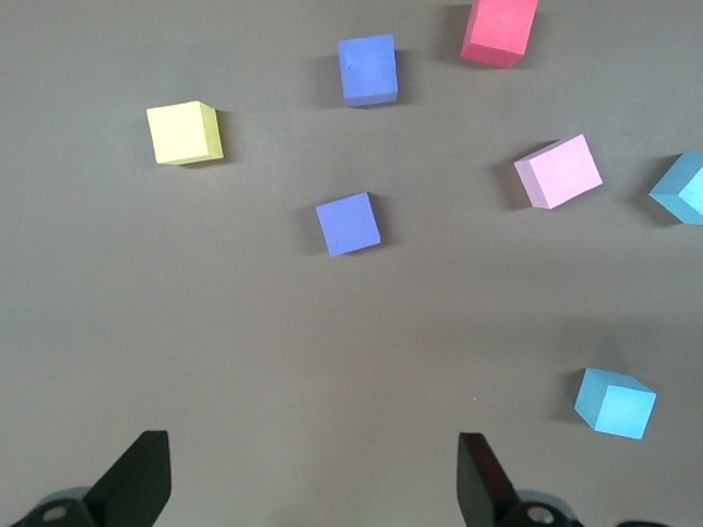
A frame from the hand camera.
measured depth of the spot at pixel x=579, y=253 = 0.616 m
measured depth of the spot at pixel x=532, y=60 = 0.584 m
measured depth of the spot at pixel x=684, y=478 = 0.655 m
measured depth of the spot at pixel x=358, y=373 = 0.649 m
